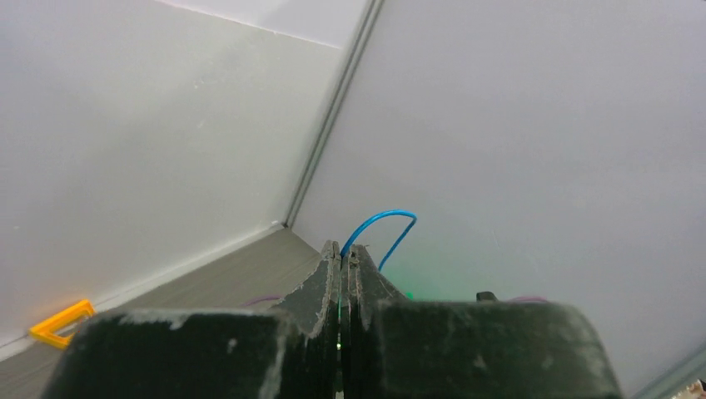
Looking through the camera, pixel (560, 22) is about 0.745 m away.
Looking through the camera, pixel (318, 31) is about 0.824 m away.
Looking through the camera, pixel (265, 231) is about 1.133 m away.
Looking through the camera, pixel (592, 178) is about 0.780 m away.
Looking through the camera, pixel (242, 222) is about 1.012 m away.
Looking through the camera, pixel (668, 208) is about 0.727 m away.
